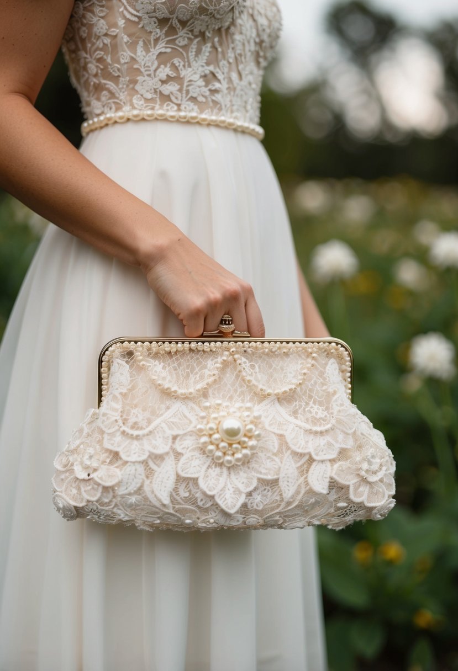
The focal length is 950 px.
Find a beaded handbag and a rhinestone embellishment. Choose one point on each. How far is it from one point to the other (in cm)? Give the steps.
Beaded handbag: at (224, 438), depth ≈ 73.3 cm
Rhinestone embellishment: at (228, 431), depth ≈ 73.1 cm
Difference in the image plane ≈ 0.6 cm
Depth difference = 73.3 − 73.1 = 0.2 cm
Distance = √(difference in the image plane² + depth difference²) = √(0.6² + 0.2²) = 0.6 cm
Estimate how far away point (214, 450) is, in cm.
73.3
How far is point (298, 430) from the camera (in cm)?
75.3
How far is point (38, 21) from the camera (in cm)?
77.3
